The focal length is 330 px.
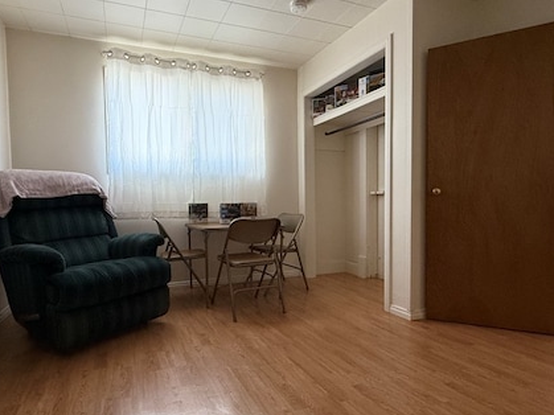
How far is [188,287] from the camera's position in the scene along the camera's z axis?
11.1ft

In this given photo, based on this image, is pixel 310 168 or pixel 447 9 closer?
pixel 447 9

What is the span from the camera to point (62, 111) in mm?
2948

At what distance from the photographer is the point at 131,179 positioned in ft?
10.3

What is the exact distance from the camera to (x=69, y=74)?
2.98 metres

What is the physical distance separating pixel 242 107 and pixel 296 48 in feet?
2.68

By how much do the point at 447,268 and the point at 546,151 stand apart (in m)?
0.97

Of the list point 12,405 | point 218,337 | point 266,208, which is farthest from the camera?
point 266,208

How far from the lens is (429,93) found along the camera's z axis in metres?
2.56

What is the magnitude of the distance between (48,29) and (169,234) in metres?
2.16

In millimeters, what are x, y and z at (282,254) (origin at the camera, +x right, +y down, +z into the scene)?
(31, 484, 3288)

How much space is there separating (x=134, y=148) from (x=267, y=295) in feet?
6.48

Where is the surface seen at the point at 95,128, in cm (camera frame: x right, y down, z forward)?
(-178, -76, 306)

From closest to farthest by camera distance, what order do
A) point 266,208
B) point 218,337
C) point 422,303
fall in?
1. point 218,337
2. point 422,303
3. point 266,208

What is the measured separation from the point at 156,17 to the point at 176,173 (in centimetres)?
137

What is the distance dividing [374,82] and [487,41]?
0.84 meters

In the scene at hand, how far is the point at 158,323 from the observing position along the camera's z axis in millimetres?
2417

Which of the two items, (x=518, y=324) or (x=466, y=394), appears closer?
(x=466, y=394)

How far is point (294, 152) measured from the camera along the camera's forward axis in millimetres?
3995

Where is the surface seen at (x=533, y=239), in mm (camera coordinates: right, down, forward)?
(1682, 226, 2320)

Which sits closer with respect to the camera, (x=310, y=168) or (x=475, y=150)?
(x=475, y=150)

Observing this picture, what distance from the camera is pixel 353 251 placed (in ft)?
13.8

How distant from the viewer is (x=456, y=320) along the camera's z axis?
8.20ft
